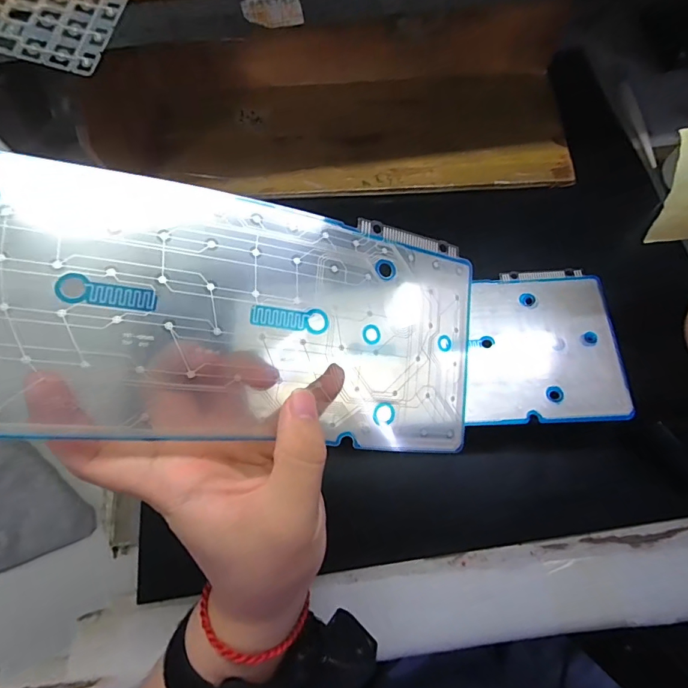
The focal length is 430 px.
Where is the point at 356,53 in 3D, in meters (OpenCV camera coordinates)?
(0.014, -0.296, 0.433)

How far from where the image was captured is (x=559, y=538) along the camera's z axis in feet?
1.004

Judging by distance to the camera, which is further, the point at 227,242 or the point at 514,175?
the point at 514,175

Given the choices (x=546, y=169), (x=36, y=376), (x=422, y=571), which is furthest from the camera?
(x=546, y=169)

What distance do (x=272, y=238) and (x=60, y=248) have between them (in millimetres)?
83

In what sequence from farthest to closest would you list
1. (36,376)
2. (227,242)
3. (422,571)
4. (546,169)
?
1. (546,169)
2. (422,571)
3. (227,242)
4. (36,376)

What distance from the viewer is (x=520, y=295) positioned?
324mm

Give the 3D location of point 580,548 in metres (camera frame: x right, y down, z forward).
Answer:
(0.167, 0.143, 0.298)

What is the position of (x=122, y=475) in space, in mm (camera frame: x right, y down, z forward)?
(-89, 53, 183)

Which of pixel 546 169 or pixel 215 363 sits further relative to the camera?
pixel 546 169

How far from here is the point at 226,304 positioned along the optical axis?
0.621ft

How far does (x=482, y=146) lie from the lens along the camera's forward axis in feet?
1.384

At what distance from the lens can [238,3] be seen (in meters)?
0.256

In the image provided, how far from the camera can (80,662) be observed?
1.007 ft

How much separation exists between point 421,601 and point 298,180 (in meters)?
0.370

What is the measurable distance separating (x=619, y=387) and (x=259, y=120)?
0.423 meters

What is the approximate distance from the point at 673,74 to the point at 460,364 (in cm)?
44.5

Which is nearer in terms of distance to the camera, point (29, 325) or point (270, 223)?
point (29, 325)

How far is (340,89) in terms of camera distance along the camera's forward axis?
1.497 feet

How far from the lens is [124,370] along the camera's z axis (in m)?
0.177

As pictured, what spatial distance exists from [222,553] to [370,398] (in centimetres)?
9.2

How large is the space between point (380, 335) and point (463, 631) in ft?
0.716

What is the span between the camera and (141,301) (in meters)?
0.180
